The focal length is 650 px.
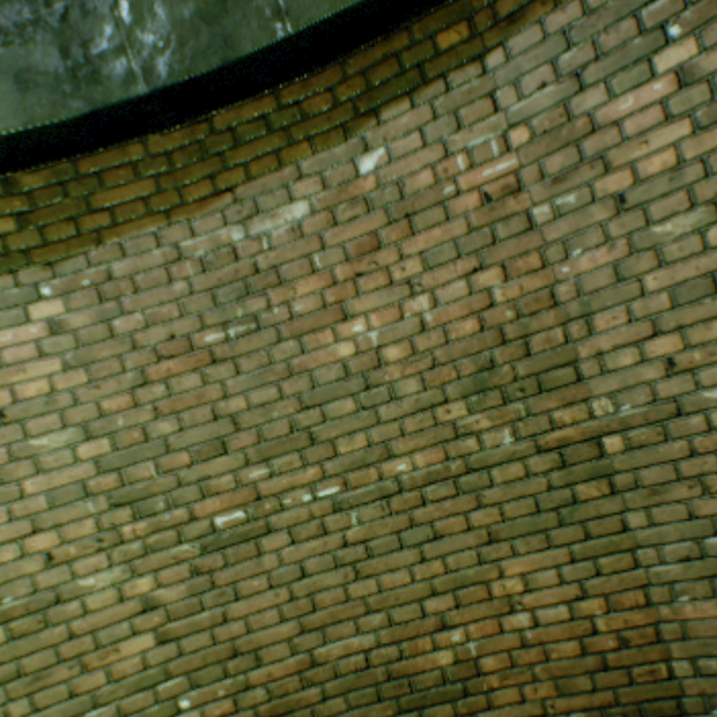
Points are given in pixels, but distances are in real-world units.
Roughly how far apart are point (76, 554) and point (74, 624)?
341 mm

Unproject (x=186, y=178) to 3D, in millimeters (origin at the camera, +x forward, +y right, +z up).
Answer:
(3543, -853, 879)

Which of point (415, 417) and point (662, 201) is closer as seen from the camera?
point (662, 201)

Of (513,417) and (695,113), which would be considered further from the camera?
(513,417)

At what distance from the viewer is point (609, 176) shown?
288cm

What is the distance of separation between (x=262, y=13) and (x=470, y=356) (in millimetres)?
1780

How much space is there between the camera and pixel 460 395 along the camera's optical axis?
318 cm

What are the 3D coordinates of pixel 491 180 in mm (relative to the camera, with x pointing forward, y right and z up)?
(3132, 631, 799)

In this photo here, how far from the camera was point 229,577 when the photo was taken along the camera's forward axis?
330 cm

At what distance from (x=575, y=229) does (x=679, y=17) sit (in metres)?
0.87

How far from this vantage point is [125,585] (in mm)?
3268

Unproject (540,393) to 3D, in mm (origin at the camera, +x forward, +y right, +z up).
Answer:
(3041, 870, -181)

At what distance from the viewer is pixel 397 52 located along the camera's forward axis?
3.30m

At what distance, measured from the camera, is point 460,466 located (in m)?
3.18

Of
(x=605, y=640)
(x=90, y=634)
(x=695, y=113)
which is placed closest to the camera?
(x=695, y=113)

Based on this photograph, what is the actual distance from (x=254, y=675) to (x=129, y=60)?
300 centimetres

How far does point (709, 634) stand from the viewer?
2.72 metres

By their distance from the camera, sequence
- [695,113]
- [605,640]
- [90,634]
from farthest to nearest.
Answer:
[90,634]
[605,640]
[695,113]

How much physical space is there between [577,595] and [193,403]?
2141mm

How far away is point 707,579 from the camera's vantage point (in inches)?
107

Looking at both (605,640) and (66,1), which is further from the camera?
(66,1)

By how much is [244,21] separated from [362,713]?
3370 mm

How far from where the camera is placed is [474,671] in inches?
123
